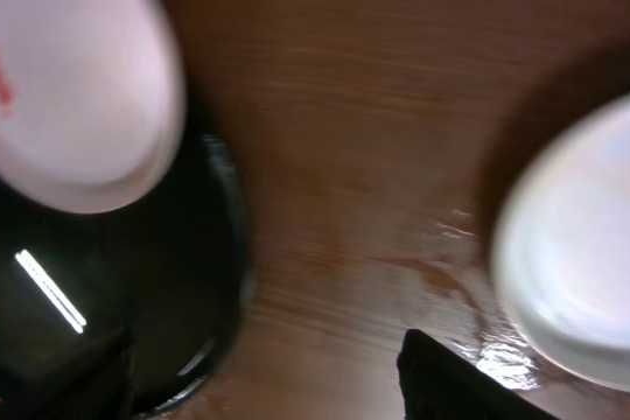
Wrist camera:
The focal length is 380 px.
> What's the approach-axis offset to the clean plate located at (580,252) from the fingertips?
Roughly 13.7 cm
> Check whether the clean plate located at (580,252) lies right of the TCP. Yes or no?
Yes
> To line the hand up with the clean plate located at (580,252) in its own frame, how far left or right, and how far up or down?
Right: 20.1 cm, down: 5.4 cm
